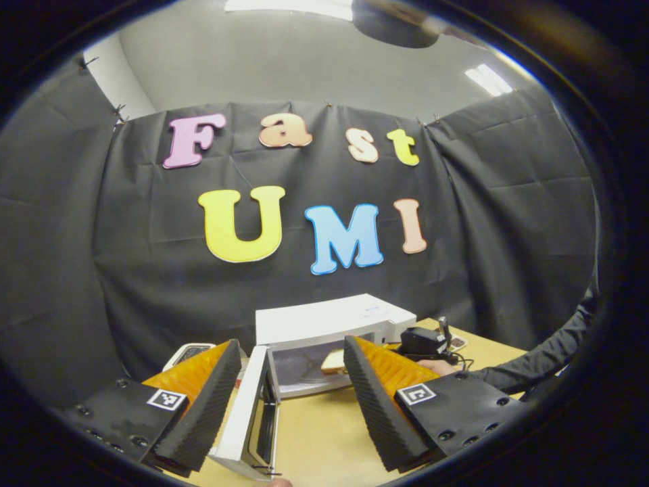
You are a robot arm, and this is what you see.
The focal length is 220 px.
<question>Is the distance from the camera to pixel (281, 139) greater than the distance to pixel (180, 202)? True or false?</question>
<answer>True.</answer>
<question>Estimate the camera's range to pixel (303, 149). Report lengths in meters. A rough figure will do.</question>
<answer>0.96 m.</answer>
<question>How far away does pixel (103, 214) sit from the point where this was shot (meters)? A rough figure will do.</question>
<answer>0.53 m.</answer>
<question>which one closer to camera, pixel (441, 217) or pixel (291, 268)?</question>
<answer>Pixel (291, 268).</answer>
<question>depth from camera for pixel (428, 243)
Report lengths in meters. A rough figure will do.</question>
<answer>1.15 m.</answer>
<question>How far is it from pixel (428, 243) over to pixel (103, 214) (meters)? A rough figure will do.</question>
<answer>1.64 m.</answer>
